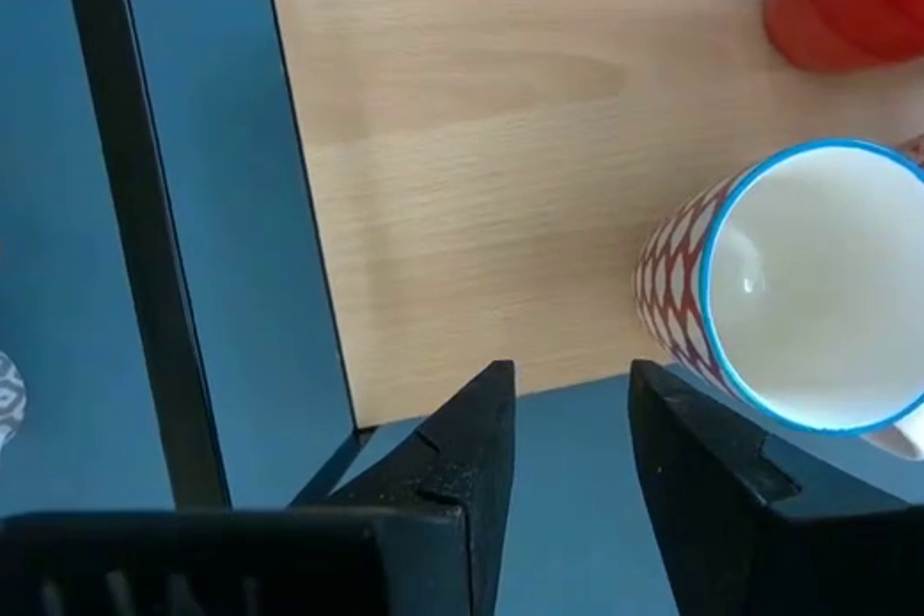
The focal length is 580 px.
Would the white blue-rimmed mug get closer to the centre if the camera's view shifted left? Return JSON.
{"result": "no"}

If the gripper shifted slightly right, as seen from its camera, would its distance to the white blue-rimmed mug become larger or smaller? Return JSON.
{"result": "smaller"}

